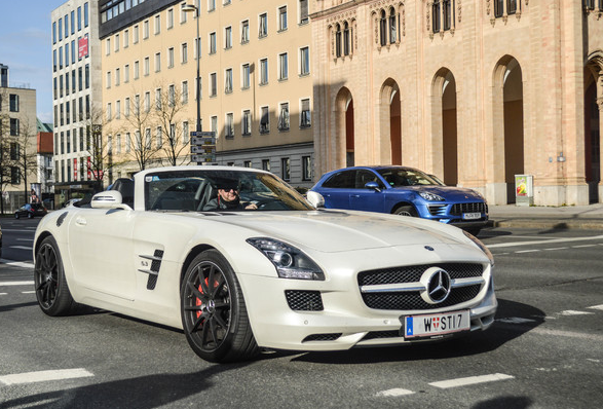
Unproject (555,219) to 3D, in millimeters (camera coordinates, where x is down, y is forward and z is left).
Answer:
(431, 24230, -7337)

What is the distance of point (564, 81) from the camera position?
35.2m

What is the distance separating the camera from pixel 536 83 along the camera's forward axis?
3591 cm

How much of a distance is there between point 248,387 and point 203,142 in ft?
101

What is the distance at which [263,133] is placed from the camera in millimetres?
56657

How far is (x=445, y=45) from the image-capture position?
4129cm

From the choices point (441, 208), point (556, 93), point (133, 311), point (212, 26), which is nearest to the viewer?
point (133, 311)

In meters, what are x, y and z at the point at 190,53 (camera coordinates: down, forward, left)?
(-11.67, 64.79, 8.60)

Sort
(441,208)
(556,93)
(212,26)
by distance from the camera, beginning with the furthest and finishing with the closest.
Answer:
1. (212,26)
2. (556,93)
3. (441,208)

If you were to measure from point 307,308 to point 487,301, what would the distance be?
124cm

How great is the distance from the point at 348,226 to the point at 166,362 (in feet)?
4.83

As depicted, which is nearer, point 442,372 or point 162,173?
point 442,372

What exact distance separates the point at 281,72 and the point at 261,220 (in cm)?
4968

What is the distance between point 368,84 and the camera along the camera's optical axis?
4634 cm

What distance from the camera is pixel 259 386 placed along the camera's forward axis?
4.60 meters

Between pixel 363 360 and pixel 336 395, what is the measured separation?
0.92m

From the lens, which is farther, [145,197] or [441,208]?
[441,208]

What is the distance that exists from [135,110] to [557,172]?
46950mm

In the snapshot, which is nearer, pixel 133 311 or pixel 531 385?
pixel 531 385

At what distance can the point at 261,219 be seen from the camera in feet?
18.8

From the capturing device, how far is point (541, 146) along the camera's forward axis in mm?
35579

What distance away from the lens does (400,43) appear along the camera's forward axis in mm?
44092

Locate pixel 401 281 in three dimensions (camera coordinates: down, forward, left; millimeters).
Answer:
(451, 4939, -588)
